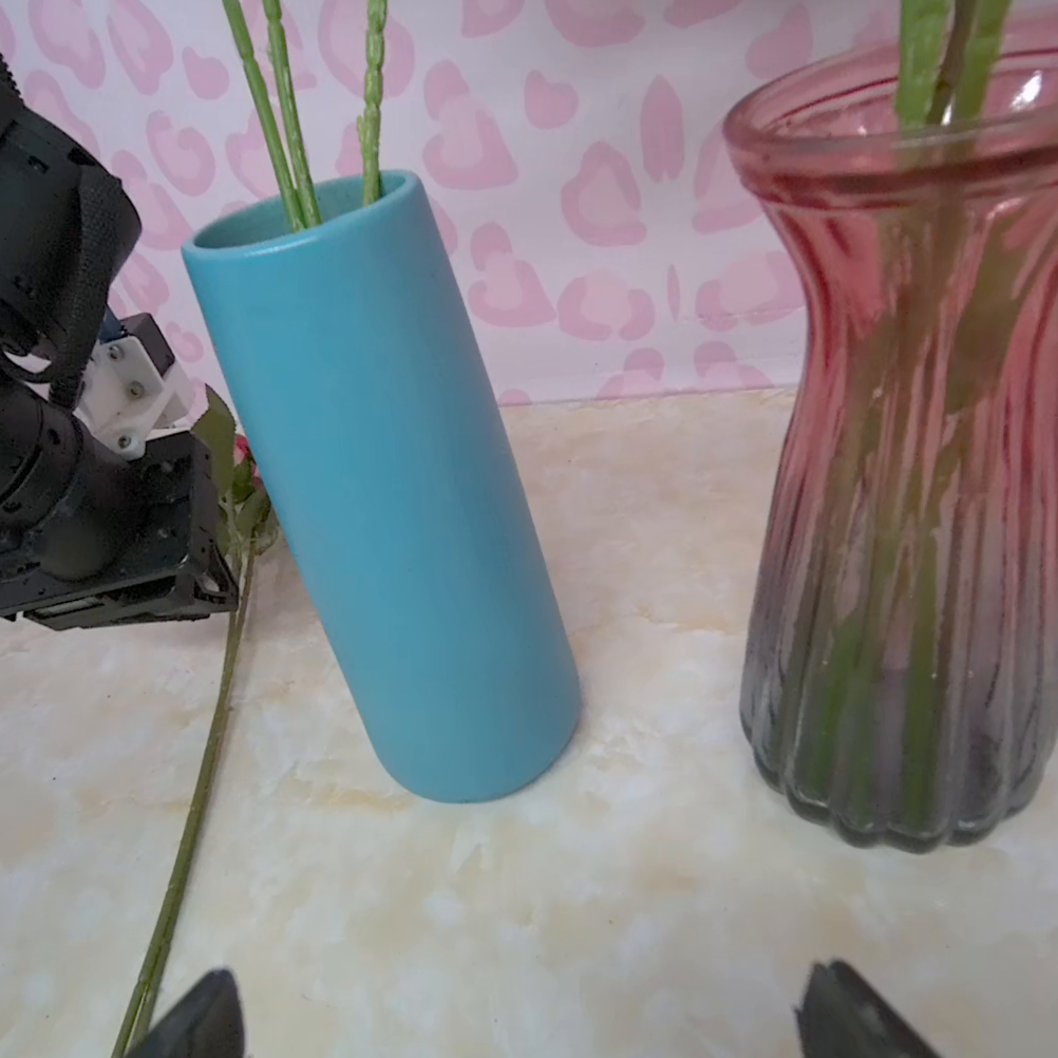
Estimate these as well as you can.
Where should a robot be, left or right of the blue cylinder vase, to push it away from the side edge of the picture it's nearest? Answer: left
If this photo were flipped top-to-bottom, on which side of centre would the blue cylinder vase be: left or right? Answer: left
